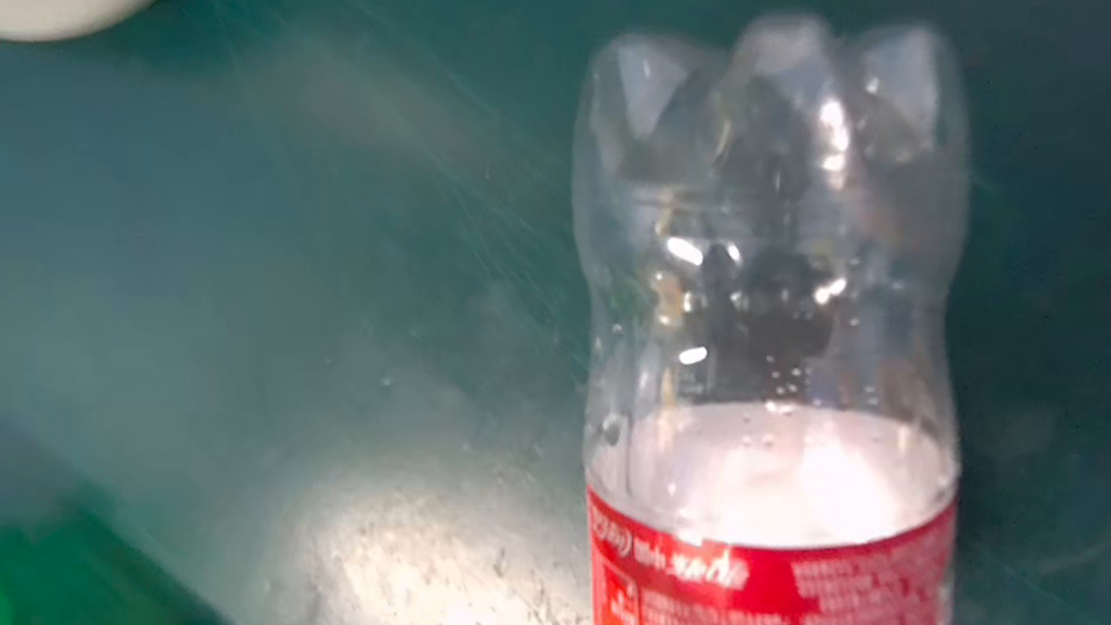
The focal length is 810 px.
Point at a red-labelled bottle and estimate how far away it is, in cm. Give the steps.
Pixel: (768, 404)
Edge pixels: (588, 517), (954, 527)
Size in pixels = sqrt((954 - 588)**2 + (527 - 517)**2) = 366 px
Real size ~ 5.5 cm
Depth = focal length * real size / size in pixels = 810 * 5.5 / 366 = 12.2 cm
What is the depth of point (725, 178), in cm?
11.2
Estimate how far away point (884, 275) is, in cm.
11.6
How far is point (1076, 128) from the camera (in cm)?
15.4
